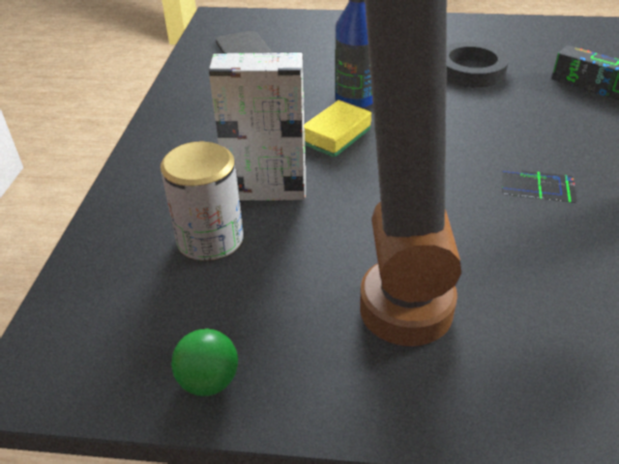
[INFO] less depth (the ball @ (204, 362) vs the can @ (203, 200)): the ball
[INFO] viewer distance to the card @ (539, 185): 76.9 cm
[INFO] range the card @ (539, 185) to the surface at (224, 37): 60.3 cm
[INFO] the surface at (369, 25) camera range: 41.6 cm
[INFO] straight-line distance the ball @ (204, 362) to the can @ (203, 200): 17.5 cm
